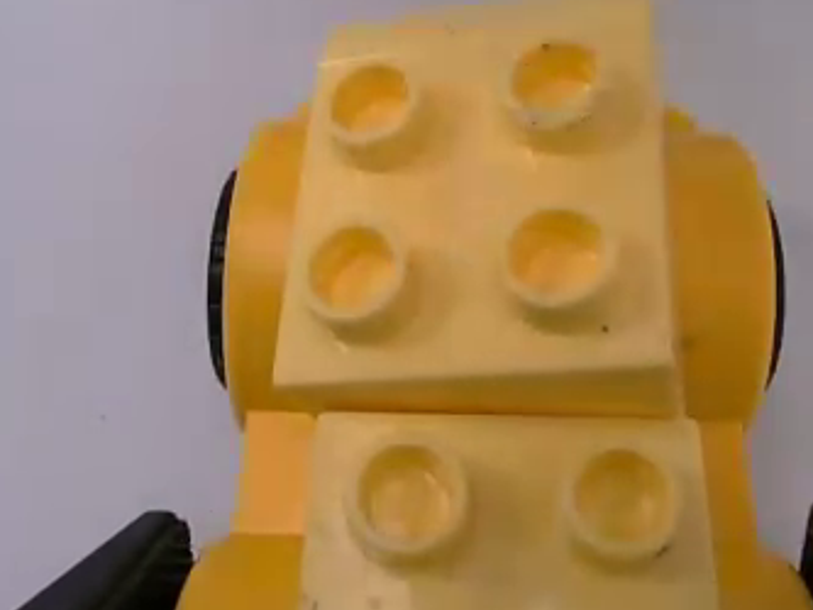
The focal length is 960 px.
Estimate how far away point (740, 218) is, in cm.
9.0
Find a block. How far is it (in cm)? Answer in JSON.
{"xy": [509, 579], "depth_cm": 7.1}
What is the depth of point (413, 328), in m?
0.077
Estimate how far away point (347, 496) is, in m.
0.073
